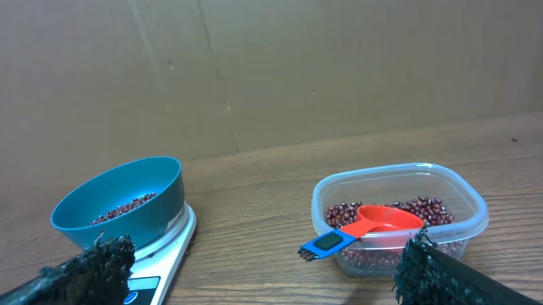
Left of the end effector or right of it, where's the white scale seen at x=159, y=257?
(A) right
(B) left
B
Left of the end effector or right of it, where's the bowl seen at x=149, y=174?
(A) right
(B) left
B
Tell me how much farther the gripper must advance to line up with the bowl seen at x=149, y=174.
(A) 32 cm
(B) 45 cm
A
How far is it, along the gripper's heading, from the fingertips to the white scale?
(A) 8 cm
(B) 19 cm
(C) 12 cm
B
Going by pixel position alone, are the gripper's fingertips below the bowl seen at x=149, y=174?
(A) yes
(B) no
A
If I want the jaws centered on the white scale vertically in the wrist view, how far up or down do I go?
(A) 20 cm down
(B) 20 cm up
A
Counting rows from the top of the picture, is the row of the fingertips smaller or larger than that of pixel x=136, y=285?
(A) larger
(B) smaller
B
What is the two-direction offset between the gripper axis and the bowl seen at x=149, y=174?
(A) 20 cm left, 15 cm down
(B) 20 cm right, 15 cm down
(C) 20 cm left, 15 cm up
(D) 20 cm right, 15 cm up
A
